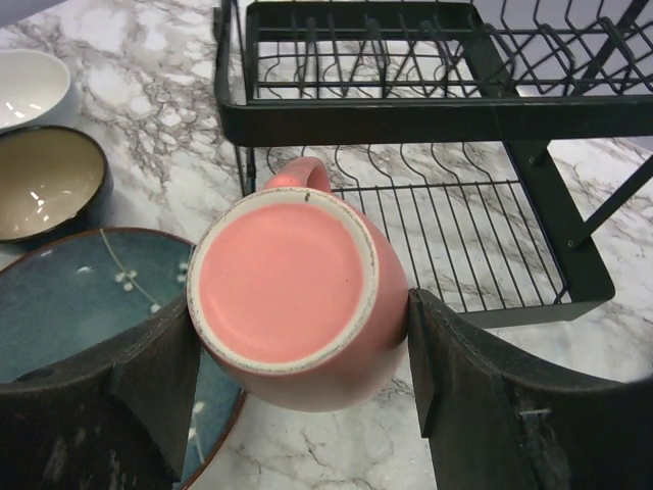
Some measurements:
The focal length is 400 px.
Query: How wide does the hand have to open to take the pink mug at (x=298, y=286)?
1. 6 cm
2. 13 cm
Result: 1. 6 cm
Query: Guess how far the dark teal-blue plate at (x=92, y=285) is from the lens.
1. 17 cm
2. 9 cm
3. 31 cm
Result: 3. 31 cm
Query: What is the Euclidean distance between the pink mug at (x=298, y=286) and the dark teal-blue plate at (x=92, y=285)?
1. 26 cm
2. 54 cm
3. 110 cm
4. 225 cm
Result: 1. 26 cm
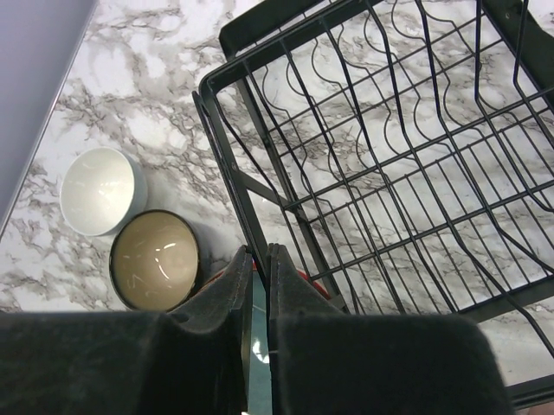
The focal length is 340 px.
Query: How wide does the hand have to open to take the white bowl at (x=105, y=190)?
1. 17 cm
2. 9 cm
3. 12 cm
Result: 3. 12 cm
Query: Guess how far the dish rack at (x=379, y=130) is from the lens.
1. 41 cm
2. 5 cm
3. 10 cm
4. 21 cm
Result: 1. 41 cm
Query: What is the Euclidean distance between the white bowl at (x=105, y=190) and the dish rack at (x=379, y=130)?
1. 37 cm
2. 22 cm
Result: 1. 37 cm
